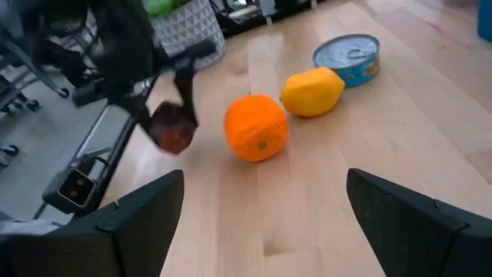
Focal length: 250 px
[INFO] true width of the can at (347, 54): 8.1 cm
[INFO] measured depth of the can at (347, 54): 33.4 cm
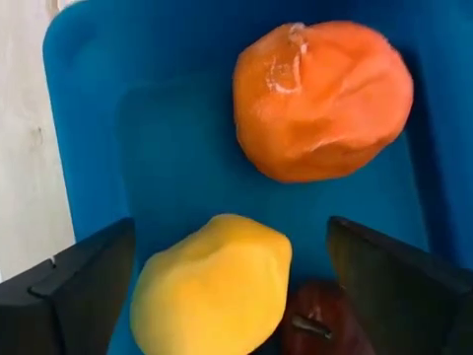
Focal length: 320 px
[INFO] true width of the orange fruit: 6.8 cm
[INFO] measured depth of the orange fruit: 11.6 cm
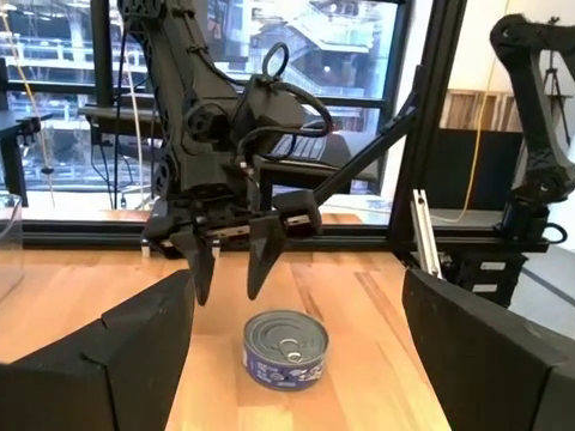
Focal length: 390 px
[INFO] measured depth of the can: 40.2 cm
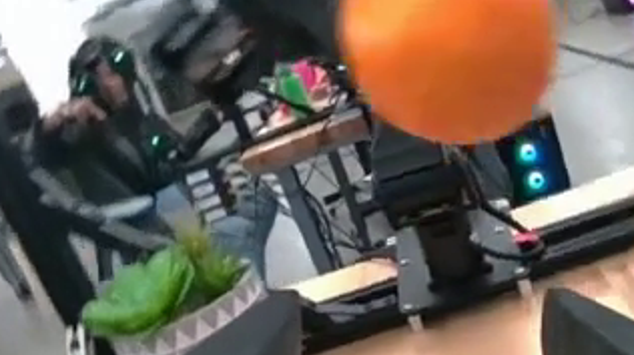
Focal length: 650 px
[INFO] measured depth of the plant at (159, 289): 50.9 cm
